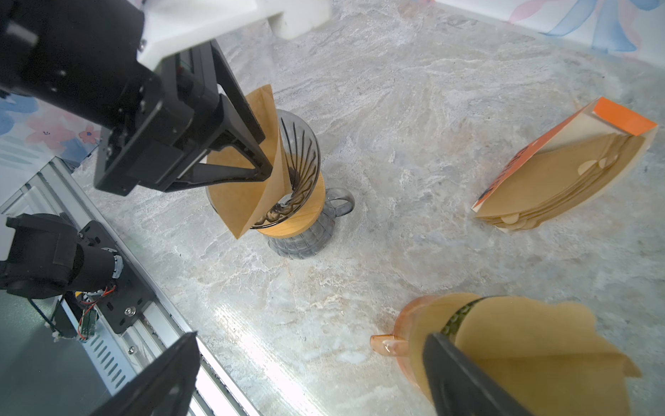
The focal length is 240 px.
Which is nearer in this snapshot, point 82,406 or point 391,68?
point 82,406

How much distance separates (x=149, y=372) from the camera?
0.198ft

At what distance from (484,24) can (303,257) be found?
52.8 cm

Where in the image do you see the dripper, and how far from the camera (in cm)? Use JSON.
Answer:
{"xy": [306, 143], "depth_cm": 22.1}

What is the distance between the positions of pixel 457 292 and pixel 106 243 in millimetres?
554

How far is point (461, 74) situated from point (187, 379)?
534 millimetres

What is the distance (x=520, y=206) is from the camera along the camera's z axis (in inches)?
12.30

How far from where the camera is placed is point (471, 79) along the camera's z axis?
17.29 inches

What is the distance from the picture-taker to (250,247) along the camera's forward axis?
0.366 m

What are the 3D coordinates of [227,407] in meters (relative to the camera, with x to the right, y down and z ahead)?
(-0.136, 0.240, 0.297)

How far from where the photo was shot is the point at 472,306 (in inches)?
6.39

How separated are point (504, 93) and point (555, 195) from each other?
8.38 inches

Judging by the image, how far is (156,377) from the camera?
6.0cm

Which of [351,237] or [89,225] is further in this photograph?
[89,225]

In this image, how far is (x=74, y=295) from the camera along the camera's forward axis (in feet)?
1.201

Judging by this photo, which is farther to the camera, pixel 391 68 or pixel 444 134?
pixel 391 68

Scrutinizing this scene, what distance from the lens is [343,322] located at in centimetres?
32.2

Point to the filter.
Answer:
[232,188]

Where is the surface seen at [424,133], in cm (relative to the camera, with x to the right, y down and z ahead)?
(15.0, -11.6, 41.0)

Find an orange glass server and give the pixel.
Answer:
(406, 329)
